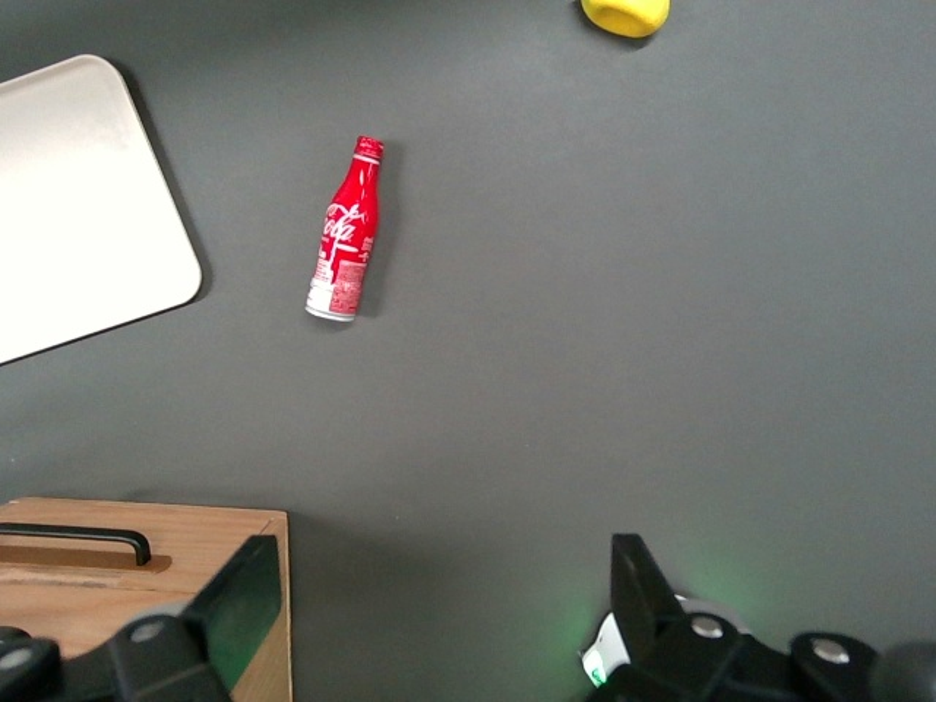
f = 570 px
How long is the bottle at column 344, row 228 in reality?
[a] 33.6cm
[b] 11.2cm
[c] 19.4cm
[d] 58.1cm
c
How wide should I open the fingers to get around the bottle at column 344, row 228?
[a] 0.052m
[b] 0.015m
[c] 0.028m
a
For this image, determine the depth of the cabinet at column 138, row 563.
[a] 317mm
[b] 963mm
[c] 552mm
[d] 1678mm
c
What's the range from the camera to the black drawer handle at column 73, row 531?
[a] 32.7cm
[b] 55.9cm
b
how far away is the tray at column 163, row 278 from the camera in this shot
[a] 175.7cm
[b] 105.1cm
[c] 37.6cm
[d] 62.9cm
d
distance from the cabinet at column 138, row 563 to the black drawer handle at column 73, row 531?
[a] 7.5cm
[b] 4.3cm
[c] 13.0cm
a
